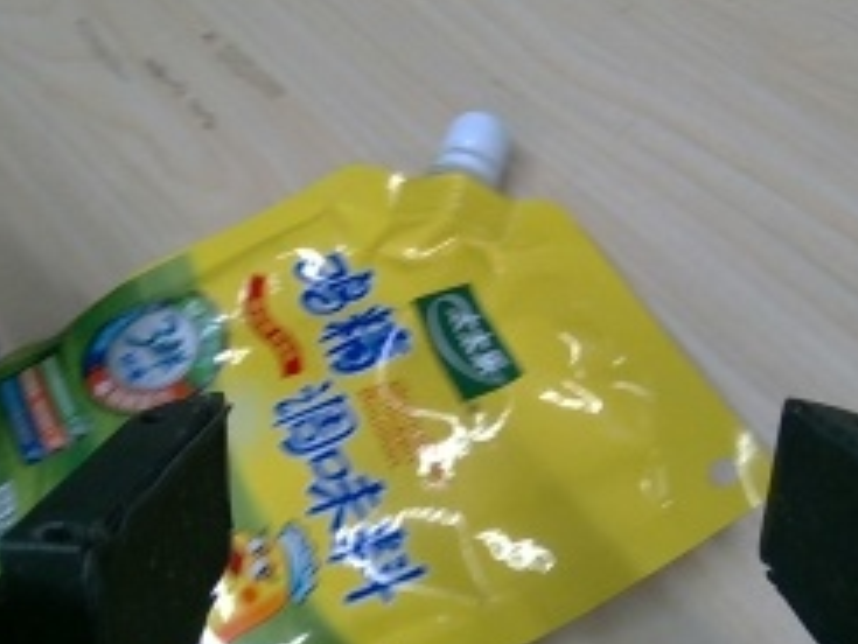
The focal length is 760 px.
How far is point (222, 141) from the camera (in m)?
0.272
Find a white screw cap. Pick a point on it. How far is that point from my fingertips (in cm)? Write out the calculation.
Where the fingertips would meet: at (482, 425), depth ≈ 11.2 cm
White screw cap: at (478, 145), depth ≈ 22.7 cm
Ahead = object depth − fingertip depth = 22.7 − 11.2 = 11.5 cm
Right of the fingertips ≈ 0.8 cm
Down from the fingertips ≈ -7.7 cm
Total distance = √(ahead² + right² + down²) = √(11.5² + 0.8² + (-7.7)²) = 13.9 cm
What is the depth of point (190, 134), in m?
0.275
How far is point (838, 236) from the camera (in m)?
0.214
